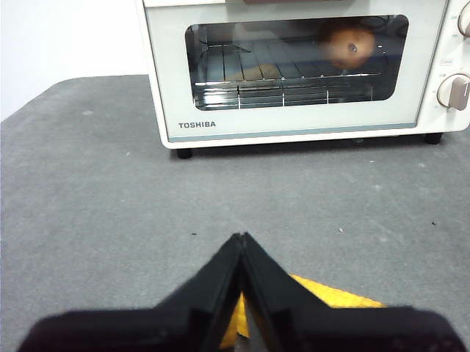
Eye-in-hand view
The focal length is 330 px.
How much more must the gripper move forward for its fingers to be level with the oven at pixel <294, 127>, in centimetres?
27.8 cm
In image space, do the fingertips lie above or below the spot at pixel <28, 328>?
above
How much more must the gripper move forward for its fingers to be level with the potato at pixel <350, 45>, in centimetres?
26.1 cm
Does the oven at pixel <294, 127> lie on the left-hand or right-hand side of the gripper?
right
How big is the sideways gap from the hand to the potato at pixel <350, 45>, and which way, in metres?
right by 0.111 m
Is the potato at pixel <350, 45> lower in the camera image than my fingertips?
no
